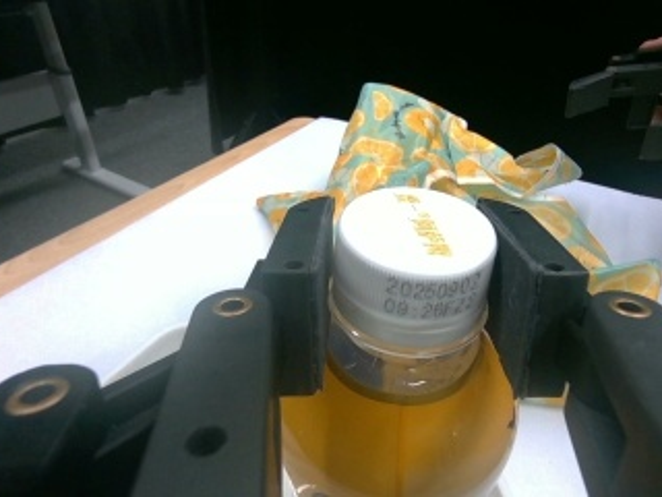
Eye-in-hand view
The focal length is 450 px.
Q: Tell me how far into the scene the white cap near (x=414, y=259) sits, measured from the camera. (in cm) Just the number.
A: 8.4
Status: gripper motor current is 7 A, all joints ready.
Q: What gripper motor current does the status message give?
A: The gripper motor current is 7 A.
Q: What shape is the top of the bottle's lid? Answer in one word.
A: Round
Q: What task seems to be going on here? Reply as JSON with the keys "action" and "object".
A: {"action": "gripping", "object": "bottle"}
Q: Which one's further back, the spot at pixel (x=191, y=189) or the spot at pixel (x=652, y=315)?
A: spot at pixel (x=191, y=189)
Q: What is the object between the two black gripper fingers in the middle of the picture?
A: It is a clear bottle of amber-coloured liquid with a white lid.
